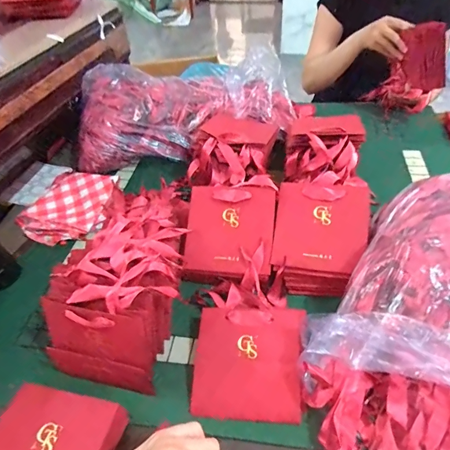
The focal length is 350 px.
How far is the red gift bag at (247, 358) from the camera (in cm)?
48.0
